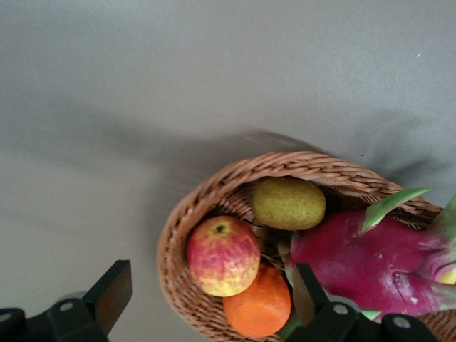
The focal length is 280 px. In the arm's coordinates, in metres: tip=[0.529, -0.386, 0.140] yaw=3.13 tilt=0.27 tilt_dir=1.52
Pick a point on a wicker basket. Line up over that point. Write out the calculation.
Wicker basket: at (344, 181)
Where the gripper would land: (219, 204)
Offset right in the image ≈ 0.105 m
Offset up in the image ≈ 0.028 m
Image right, in the arm's axes = (cos(yaw), sin(yaw)) = (cos(3.13), sin(3.13)) = (-1.000, 0.012)
Image up, in the arm's axes = (-sin(yaw), cos(yaw)) = (-0.012, -1.000)
Move = offset right × image right + offset up × image up = 0.105 × (-1.000, 0.012) + 0.028 × (-0.012, -1.000) = (-0.105, -0.027) m
New position = tip + move = (0.529, -0.386) + (-0.105, -0.027) = (0.424, -0.413) m
Length of the move = √((-0.105)² + (-0.027)²) = 0.108 m
Lined up to begin with (within 0.02 m)? 0.108 ≥ 0.02, so no
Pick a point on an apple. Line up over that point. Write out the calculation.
Apple: at (222, 246)
Where the gripper would land: (219, 204)
Offset right in the image ≈ 0.003 m
Offset up in the image ≈ -0.028 m
Image right, in the arm's axes = (cos(yaw), sin(yaw)) = (cos(3.13), sin(3.13)) = (-1.000, 0.012)
Image up, in the arm's axes = (-sin(yaw), cos(yaw)) = (-0.012, -1.000)
Move = offset right × image right + offset up × image up = 0.003 × (-1.000, 0.012) + (-0.028) × (-0.012, -1.000) = (-0.003, 0.028) m
New position = tip + move = (0.529, -0.386) + (-0.003, 0.028) = (0.526, -0.358) m
Length of the move = √((-0.003)² + 0.028²) = 0.028 m
Lined up to begin with (within 0.02 m)? 0.028 ≥ 0.02, so no
